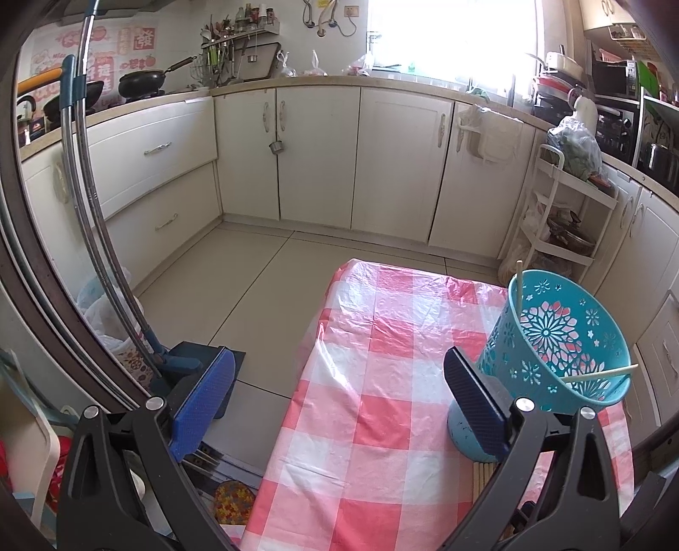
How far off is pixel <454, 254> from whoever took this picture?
118.1 centimeters

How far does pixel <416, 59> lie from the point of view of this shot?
109.1 centimeters

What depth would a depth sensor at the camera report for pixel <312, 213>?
124.9 centimeters

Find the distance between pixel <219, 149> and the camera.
111.9 centimeters

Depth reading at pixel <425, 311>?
35.0 centimeters

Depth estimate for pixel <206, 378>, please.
8.2 centimeters

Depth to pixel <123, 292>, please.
34.7 centimeters

